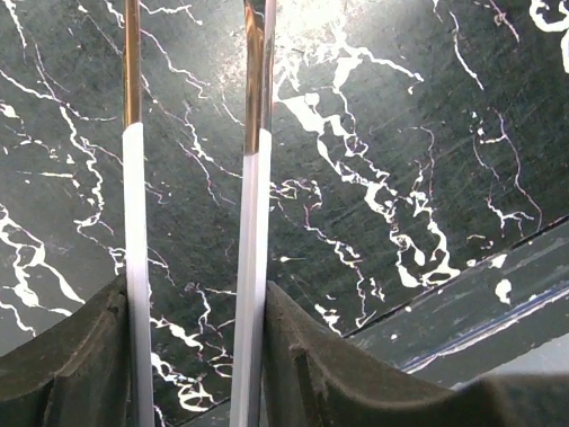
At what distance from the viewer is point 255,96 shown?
14.6 cm

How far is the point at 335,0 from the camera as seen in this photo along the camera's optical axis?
0.261 metres

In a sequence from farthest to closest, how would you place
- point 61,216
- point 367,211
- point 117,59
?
point 367,211
point 61,216
point 117,59

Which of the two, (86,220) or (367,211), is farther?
(367,211)

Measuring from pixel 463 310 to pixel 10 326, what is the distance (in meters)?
0.348

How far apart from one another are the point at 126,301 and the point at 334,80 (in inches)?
8.00

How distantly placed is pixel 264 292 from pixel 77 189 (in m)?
0.196

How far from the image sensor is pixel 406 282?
37.9cm

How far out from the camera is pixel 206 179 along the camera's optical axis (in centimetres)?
29.6

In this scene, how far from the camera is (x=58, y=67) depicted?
0.790ft

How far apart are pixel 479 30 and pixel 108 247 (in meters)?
0.251

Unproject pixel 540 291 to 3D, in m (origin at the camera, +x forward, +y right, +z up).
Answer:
(0.422, 0.200, -0.062)

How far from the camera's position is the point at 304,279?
357 millimetres

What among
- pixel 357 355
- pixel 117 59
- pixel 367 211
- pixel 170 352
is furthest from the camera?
pixel 170 352

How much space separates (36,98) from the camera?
0.246m

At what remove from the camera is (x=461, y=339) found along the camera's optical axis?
1.405ft

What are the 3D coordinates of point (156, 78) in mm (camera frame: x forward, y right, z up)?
(257, -69, 73)

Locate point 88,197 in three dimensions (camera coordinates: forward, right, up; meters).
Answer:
(0.283, -0.119, 0.010)

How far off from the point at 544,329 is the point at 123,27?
40.7 centimetres

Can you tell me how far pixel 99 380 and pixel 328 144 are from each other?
0.237 meters

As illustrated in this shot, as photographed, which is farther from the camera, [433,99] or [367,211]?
[367,211]

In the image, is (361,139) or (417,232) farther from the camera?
(417,232)

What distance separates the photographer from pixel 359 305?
0.383m
